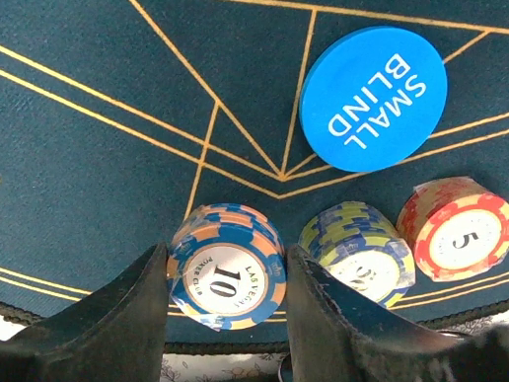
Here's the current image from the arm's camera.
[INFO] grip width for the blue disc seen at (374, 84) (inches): 2
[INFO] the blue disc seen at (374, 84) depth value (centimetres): 14
